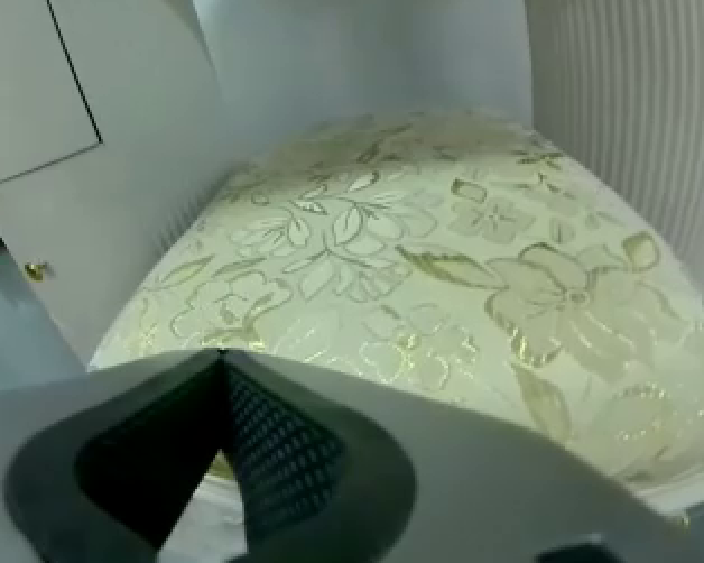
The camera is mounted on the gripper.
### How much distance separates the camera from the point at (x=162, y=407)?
Its depth is about 8.0 centimetres.

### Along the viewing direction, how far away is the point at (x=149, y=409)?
Roughly 7.5 centimetres.

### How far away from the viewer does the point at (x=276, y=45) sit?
About 65.3 centimetres.

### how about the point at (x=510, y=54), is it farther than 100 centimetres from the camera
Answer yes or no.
no

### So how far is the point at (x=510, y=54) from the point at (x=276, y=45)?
55.7 centimetres

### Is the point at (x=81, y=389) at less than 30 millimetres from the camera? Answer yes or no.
no

